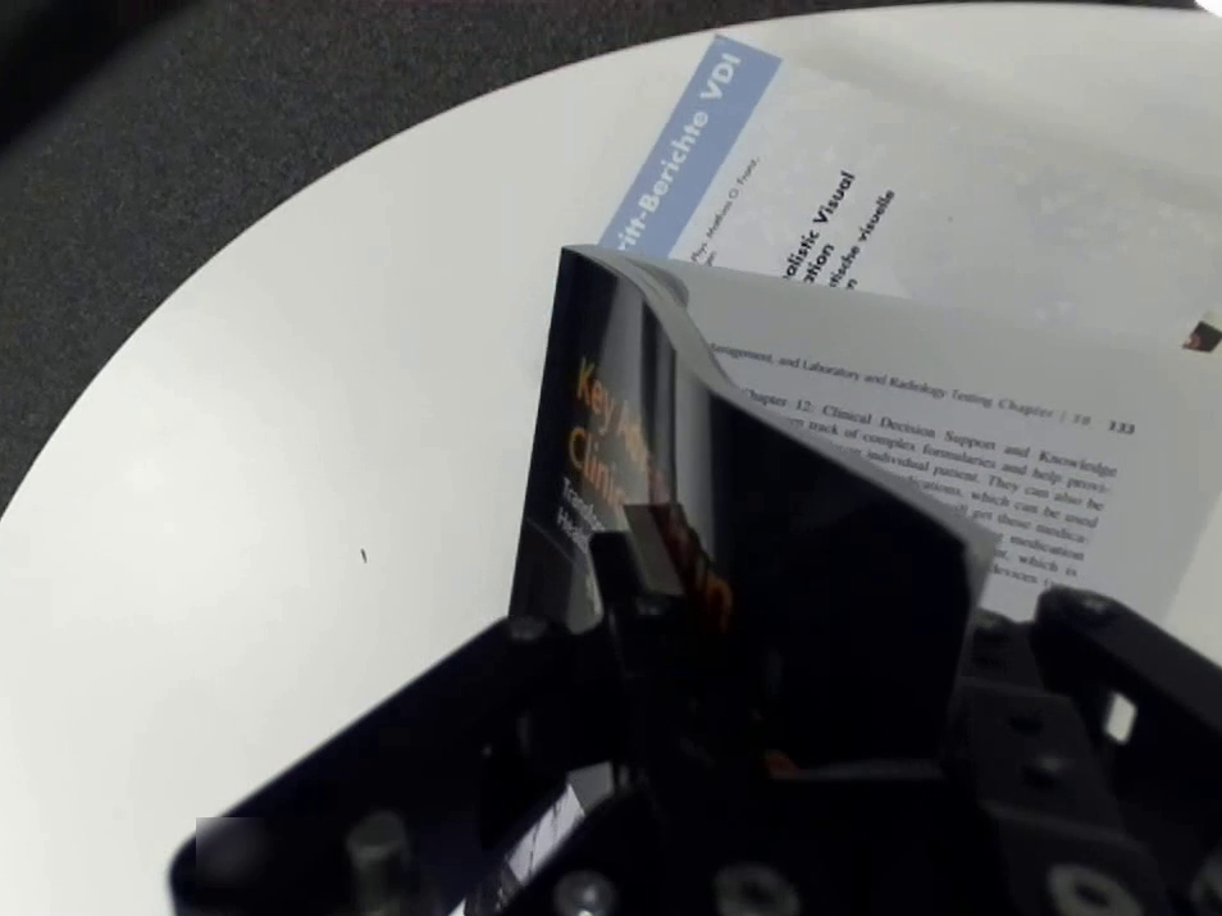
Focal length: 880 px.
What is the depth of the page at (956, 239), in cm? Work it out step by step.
True size ≈ 21.0 cm
Edges: (657, 139), (1199, 320)
Size in pixels = sqrt((1199 - 657)^2 + (320 - 139)^2) = 571 px
Depth = focal length * true size / size in pixels = 880 * 21.0 / 571 = 32.4 cm
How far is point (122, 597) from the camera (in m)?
0.568
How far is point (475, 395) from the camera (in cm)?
45.2
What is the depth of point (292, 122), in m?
1.587
